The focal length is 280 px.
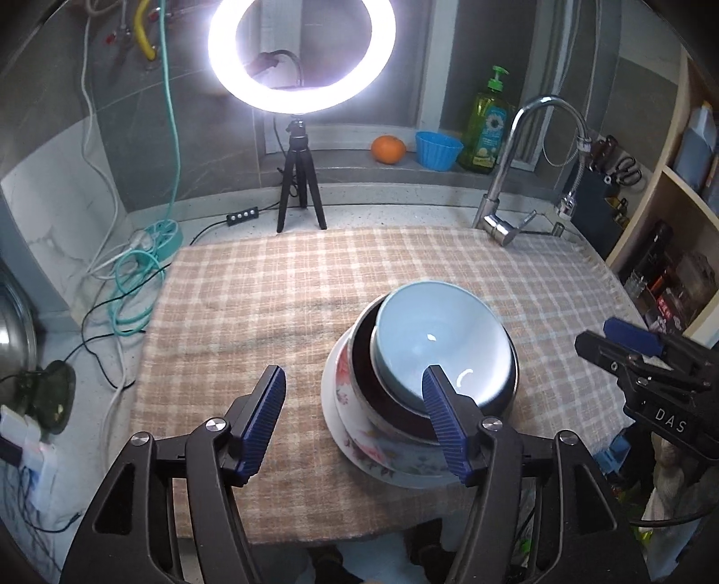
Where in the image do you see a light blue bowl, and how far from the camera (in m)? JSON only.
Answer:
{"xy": [441, 346], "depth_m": 0.213}

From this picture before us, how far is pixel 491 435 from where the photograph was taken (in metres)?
0.068

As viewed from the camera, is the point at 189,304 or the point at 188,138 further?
the point at 188,138

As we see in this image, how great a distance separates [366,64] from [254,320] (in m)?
0.403

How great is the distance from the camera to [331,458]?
0.233m

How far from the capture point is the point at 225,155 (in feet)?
1.496

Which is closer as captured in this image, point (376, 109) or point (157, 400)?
point (157, 400)

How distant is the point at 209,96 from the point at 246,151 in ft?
0.471

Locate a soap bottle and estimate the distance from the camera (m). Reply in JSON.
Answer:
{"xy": [490, 130], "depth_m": 0.493}

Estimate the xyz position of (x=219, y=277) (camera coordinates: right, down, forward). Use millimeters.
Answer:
(-201, -31, 378)

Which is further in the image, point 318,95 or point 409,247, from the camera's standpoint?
point 409,247

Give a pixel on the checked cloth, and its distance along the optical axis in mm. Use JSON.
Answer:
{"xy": [252, 315], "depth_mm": 336}

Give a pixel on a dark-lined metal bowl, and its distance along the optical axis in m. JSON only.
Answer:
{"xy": [362, 364], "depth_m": 0.193}

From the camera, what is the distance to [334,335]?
0.329 metres

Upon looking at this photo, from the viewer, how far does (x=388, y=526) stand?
0.194 meters

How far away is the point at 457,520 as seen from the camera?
7.92 inches

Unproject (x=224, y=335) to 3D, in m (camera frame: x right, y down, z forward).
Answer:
(-0.160, 0.046, 0.314)

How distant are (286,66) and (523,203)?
26.45 inches

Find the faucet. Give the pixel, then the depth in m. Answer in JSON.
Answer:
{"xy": [499, 229], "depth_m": 0.457}

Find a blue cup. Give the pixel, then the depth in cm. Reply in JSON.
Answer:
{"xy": [438, 151], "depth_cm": 51.1}

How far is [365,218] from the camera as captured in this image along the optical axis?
55.3 cm

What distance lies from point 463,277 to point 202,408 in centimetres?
40.2

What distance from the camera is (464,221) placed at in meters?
0.583
